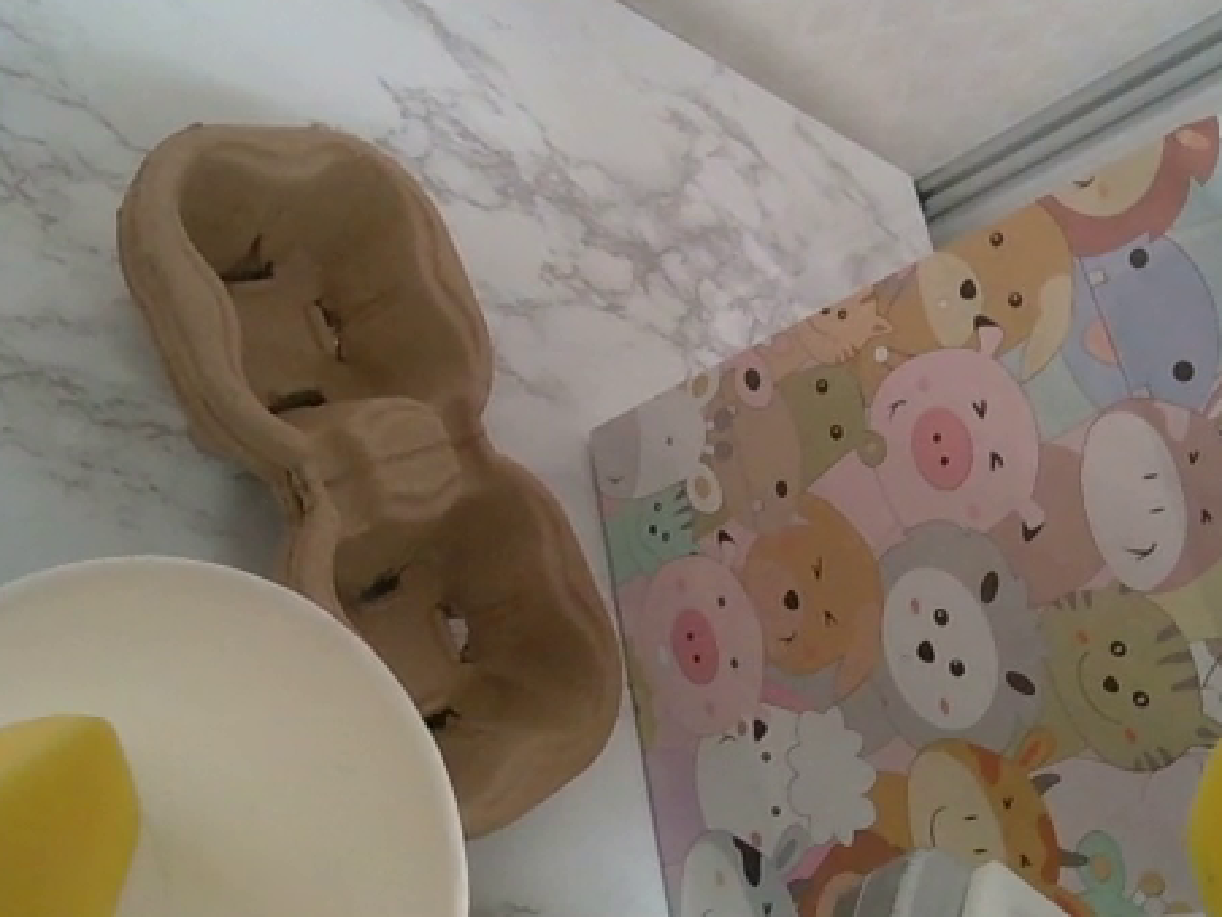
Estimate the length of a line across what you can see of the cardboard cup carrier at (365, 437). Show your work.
True span ≈ 21.3 cm
Edge pixels: (230, 126), (527, 811)
Span in pixels = √((527 - 230)² + (811 - 126)²) = 747 px
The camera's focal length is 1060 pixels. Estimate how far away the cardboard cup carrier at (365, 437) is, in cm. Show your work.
Depth = focal length × true span / span in pixels = 1060 × 21.3 / 747 = 30.2 cm
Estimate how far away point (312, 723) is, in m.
0.149
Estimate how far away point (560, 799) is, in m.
0.381
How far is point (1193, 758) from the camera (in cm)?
28.4
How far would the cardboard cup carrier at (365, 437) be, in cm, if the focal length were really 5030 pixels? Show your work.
Depth = focal length × true span / span in pixels = 5030 × 21.3 / 747 = 143.4 cm
